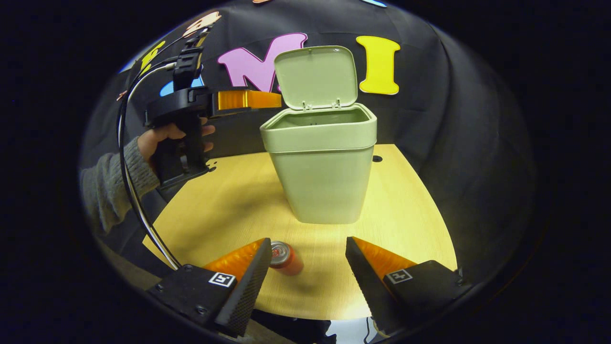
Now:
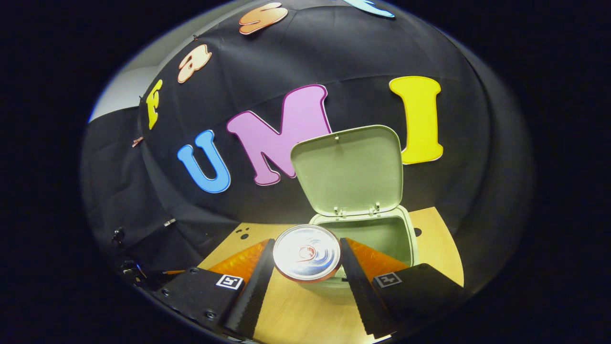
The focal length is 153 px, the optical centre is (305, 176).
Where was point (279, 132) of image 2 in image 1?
[262, 60]
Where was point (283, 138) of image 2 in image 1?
[265, 65]
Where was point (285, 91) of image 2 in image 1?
[274, 36]
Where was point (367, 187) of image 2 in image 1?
[329, 85]
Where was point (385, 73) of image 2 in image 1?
[355, 32]
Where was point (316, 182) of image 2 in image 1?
[290, 80]
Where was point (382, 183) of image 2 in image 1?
[340, 83]
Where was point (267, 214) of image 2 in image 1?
[237, 141]
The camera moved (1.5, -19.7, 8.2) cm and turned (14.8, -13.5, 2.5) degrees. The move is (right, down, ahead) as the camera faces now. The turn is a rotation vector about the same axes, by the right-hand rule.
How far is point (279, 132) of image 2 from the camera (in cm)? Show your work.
Match in image 1: (262, 60)
Lens distortion: too large to triangulate
Depth by eye ≈ 44.0 cm
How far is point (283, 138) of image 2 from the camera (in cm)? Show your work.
Match in image 1: (265, 65)
Lens distortion: too large to triangulate
Depth by eye ≈ 44.8 cm
